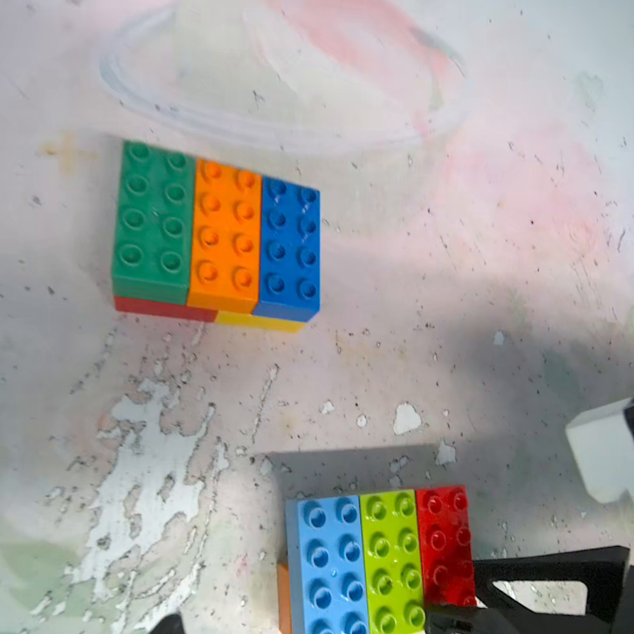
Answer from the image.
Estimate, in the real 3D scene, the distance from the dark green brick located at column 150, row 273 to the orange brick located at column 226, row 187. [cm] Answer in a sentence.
The Euclidean distance from the dark green brick located at column 150, row 273 to the orange brick located at column 226, row 187 measures 5.6 centimetres.
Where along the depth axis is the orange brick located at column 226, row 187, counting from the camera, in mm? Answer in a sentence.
The orange brick located at column 226, row 187 has a depth from the camera of 208 millimetres.
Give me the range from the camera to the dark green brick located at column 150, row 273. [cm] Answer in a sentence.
From the lens, the dark green brick located at column 150, row 273 is about 18.6 centimetres away.
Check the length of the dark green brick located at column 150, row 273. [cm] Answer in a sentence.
The length of the dark green brick located at column 150, row 273 is about 6.7 centimetres.
